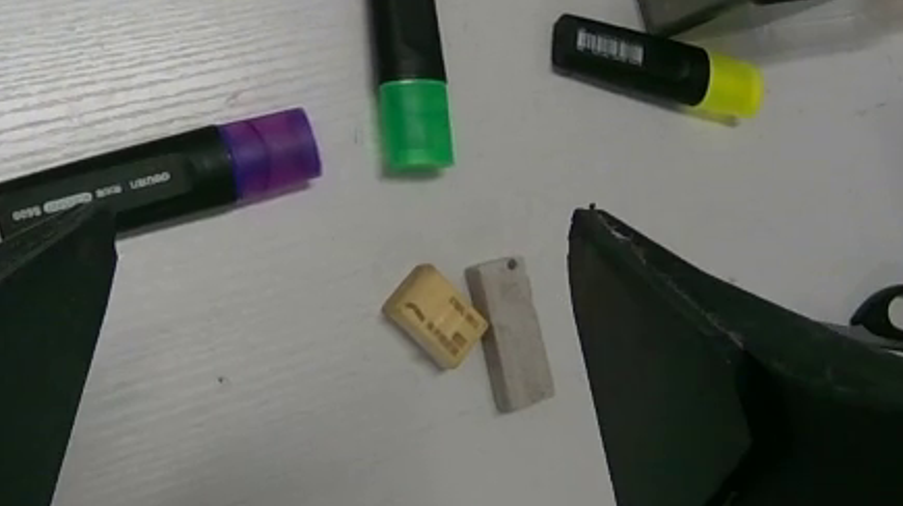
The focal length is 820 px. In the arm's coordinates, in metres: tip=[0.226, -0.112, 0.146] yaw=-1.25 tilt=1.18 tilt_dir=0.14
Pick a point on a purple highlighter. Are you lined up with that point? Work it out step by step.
Purple highlighter: pixel (181, 177)
Going straight down, the gripper lands at: (183, 278)
Gap right in the picture: about -0.006 m
Gap up in the picture: about 0.030 m
Picture right, in the arm's axes = (cos(yaw), sin(yaw)) = (cos(-1.25), sin(-1.25)) = (0.315, -0.949)
Picture up, in the arm's axes = (-sin(yaw), cos(yaw)) = (0.949, 0.315)
Move = gap right * picture right + gap up * picture up = -0.006 * (0.315, -0.949) + 0.030 * (0.949, 0.315) = (0.027, 0.015) m
Target = tip + move = (0.226, -0.112) + (0.027, 0.015) = (0.253, -0.097) m
Length of the move = sqrt(0.027^2 + 0.015^2) = 0.031 m
Lined up (within 0.02 m)? 0.031 >= 0.02, so no
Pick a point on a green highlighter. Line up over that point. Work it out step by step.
Green highlighter: pixel (407, 63)
Going straight down, the gripper lands at: (183, 278)
Gap right in the picture: about 0.074 m
Gap up in the picture: about 0.081 m
Picture right, in the arm's axes = (cos(yaw), sin(yaw)) = (cos(-1.25), sin(-1.25)) = (0.315, -0.949)
Picture up, in the arm's axes = (-sin(yaw), cos(yaw)) = (0.949, 0.315)
Move = gap right * picture right + gap up * picture up = 0.074 * (0.315, -0.949) + 0.081 * (0.949, 0.315) = (0.100, -0.045) m
Target = tip + move = (0.226, -0.112) + (0.100, -0.045) = (0.326, -0.157) m
Length of the move = sqrt(0.100^2 + (-0.045)^2) = 0.110 m
Lined up before moving (within 0.02 m)? 0.110 >= 0.02, so no
